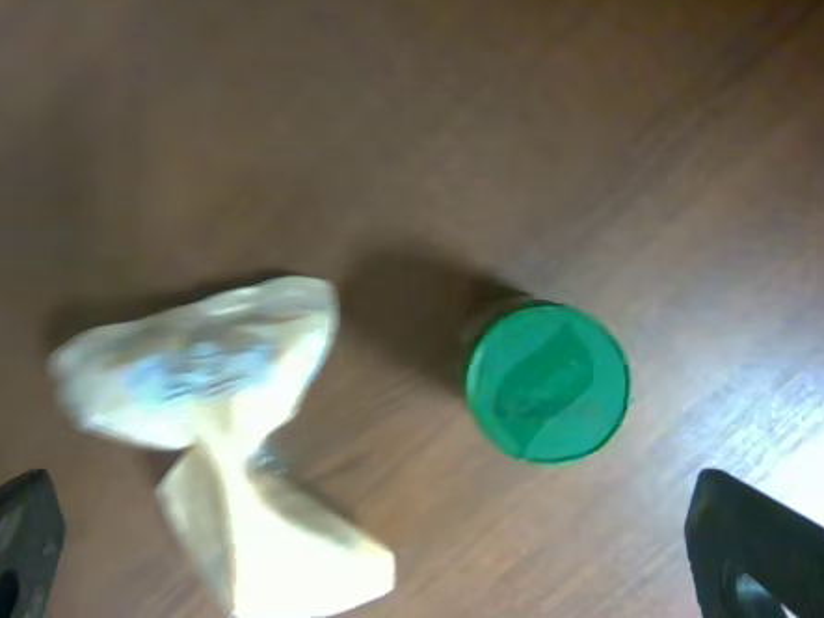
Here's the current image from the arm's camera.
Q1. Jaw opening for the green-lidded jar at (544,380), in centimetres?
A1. 6.4 cm wide.

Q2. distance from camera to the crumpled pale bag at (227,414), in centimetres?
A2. Its depth is about 26.3 cm.

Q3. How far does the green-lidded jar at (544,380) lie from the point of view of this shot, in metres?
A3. It's about 0.245 m away.

